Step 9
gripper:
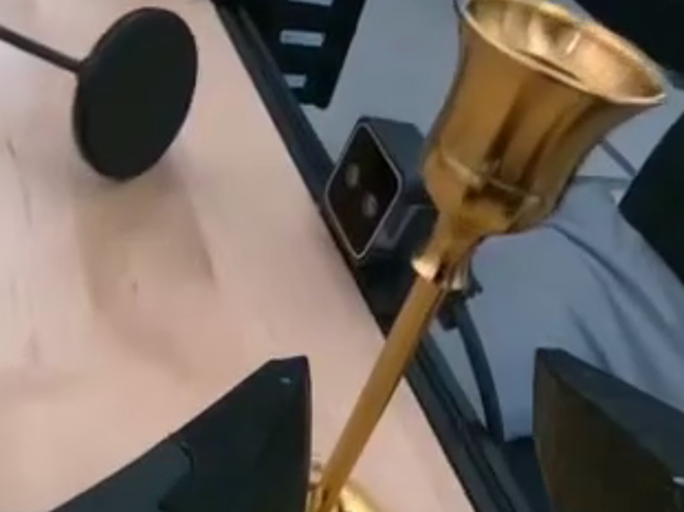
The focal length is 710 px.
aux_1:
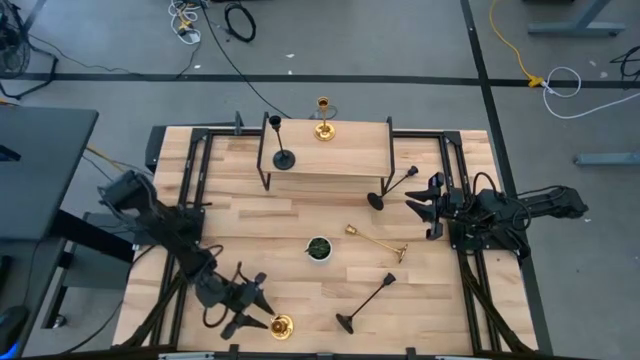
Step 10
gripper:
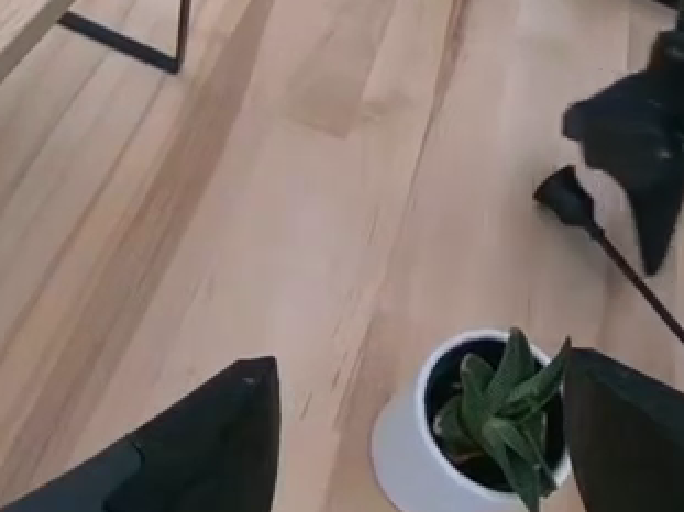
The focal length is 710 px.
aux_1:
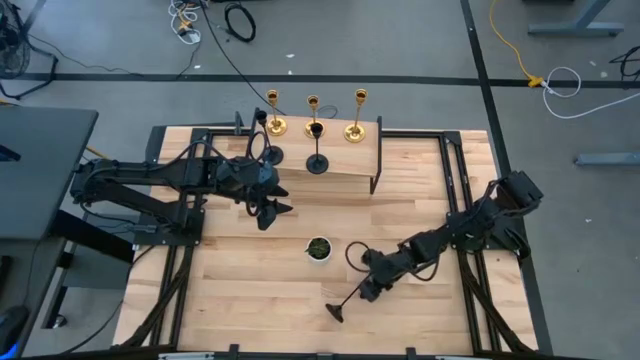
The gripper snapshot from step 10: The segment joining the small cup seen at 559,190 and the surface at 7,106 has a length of 32.6 centimeters.
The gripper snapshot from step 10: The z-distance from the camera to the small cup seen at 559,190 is 44.5 centimeters.
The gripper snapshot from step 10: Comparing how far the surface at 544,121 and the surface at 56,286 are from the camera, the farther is the surface at 544,121.
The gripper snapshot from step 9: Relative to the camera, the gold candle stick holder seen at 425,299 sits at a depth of 13.1 centimeters.
